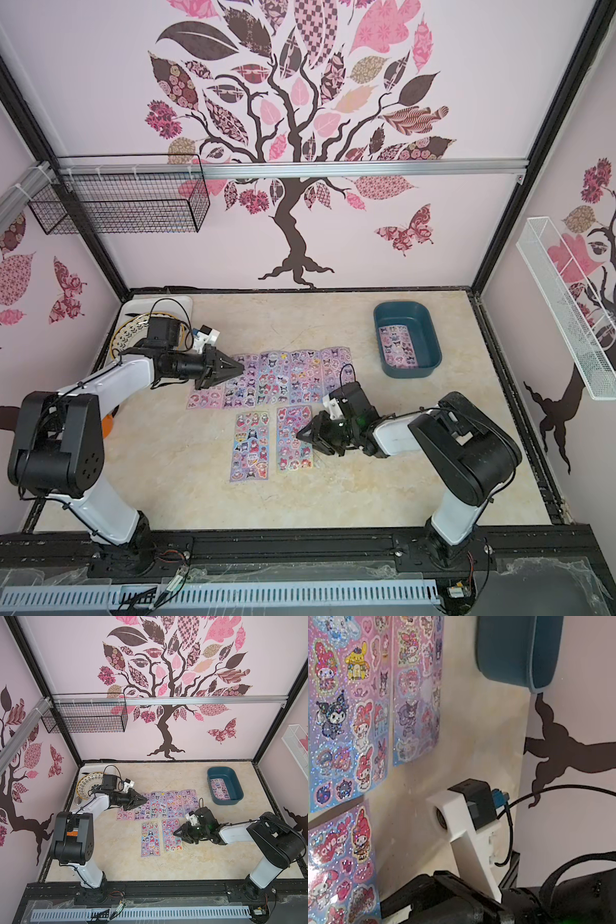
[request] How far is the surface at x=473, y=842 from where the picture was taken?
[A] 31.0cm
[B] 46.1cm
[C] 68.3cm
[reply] A
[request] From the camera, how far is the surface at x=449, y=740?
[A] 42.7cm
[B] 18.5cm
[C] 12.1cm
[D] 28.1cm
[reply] A
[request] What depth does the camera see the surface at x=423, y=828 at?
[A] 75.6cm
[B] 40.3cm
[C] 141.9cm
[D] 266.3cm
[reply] B
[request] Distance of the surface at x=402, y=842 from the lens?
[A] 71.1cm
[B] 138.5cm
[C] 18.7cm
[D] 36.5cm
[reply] D
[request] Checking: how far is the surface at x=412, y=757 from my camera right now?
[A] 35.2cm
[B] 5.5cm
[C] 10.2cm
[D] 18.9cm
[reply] A
